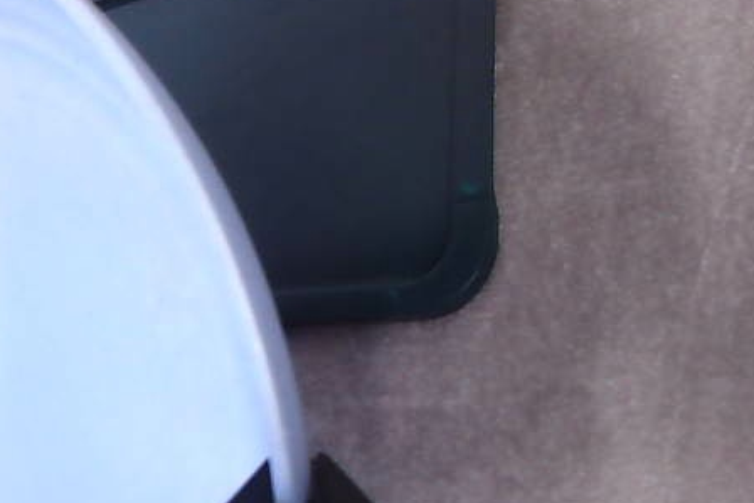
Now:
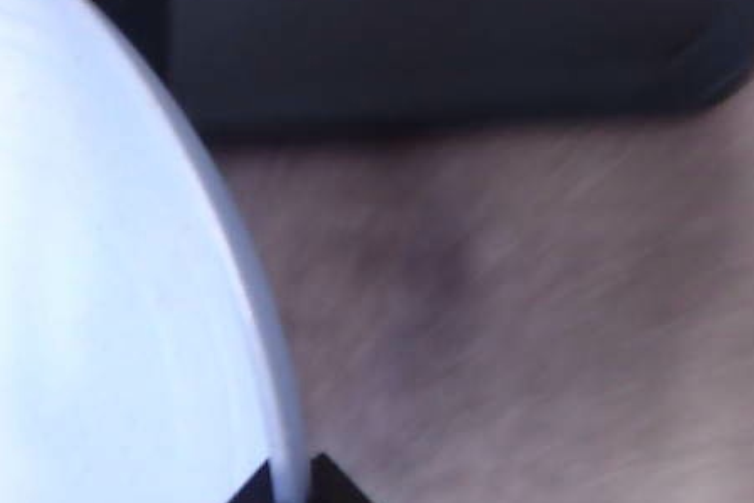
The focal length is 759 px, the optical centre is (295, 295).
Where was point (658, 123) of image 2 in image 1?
[419, 325]
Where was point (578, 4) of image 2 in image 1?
[358, 238]
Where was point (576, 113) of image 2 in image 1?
[362, 317]
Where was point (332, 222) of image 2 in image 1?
hidden
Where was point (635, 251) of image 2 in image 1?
[410, 423]
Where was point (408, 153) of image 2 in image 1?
hidden
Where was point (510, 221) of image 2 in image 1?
[322, 401]
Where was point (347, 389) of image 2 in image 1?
out of view
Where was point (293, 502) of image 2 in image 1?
on the gripper
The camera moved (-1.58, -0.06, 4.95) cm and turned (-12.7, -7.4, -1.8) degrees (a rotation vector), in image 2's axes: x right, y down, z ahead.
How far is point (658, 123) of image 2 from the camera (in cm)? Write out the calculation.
Same point in image 1: (419, 325)
Lens distortion: small
Without the rotation = (419, 325) rotated by (12.7, 7.4, 1.8) degrees = (527, 159)
Shift in x = 527 - 658 = -131 px
Pixels from centre = 527 - 295 = 232 px
Depth = (focal length · move right - pixels from centre · move ahead) / shift = (759 · (-1.58) - 232 · 4.95) / (-131) = (-1199.22 - 1148.4) / (-131) = -2347.62 / (-131) = 17.9 cm
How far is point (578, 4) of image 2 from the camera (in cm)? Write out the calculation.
Same point in image 1: (358, 238)
Lens distortion: small
Without the rotation = (358, 238) rotated by (12.7, 7.4, 1.8) degrees = (468, 64)
Shift in x = 468 - 578 = -110 px
Pixels from centre = 468 - 295 = 173 px
Depth = (focal length · move right - pixels from centre · move ahead) / shift = (759 · (-1.58) - 173 · 4.95) / (-110) = (-1199.22 - 856.35) / (-110) = -2055.57 / (-110) = 18.7 cm
